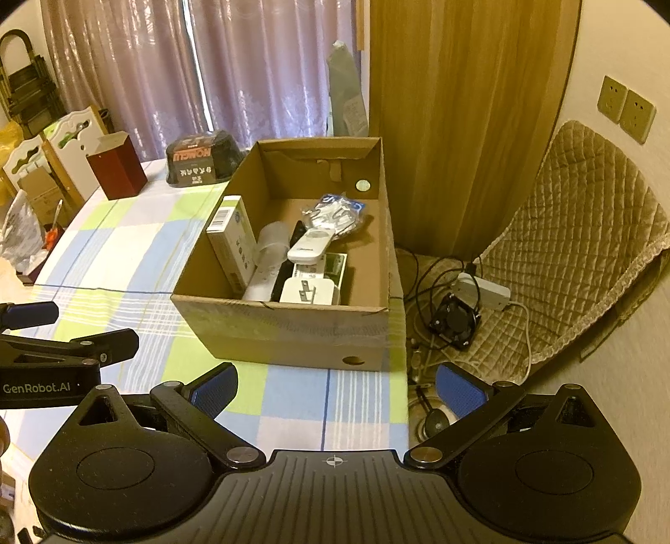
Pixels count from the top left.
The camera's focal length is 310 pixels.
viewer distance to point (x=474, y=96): 57.5 centimeters.
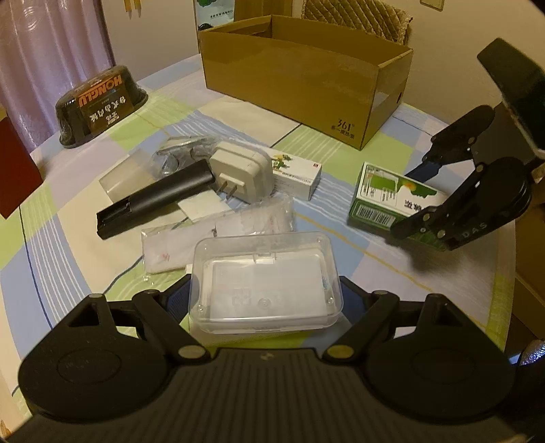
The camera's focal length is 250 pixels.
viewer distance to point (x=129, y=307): 8.5 centimeters.
